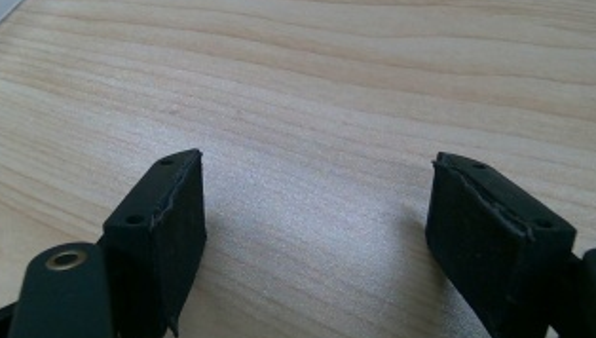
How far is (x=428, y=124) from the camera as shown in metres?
0.126

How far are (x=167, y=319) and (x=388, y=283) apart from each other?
0.184ft

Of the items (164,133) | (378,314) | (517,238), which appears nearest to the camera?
(517,238)

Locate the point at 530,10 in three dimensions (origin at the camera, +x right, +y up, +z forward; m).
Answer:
(0.084, 0.058, 0.152)

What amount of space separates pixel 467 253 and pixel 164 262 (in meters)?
0.056

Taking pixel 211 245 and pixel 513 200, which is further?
pixel 211 245

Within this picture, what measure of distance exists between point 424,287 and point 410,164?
0.035 meters

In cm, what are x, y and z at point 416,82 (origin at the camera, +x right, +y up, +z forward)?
(3.8, 2.8, 13.3)

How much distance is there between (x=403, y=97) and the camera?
13.0 centimetres

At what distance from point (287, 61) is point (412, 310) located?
8.4 cm

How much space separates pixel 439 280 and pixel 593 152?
64mm

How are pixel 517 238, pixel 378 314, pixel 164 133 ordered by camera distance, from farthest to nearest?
pixel 164 133 → pixel 378 314 → pixel 517 238

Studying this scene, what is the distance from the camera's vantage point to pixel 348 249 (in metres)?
0.106

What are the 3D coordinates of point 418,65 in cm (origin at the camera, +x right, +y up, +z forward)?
(3.9, 3.4, 13.7)

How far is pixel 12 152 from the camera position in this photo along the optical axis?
11.6 centimetres

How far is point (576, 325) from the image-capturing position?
6.5 centimetres

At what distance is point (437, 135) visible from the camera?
12.4 centimetres

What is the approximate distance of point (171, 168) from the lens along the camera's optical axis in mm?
82

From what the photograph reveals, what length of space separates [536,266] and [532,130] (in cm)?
7.2

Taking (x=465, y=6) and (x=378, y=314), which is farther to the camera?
(x=465, y=6)

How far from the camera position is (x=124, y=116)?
123 millimetres

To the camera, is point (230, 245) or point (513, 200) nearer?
point (513, 200)

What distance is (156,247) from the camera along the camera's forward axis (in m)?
0.064
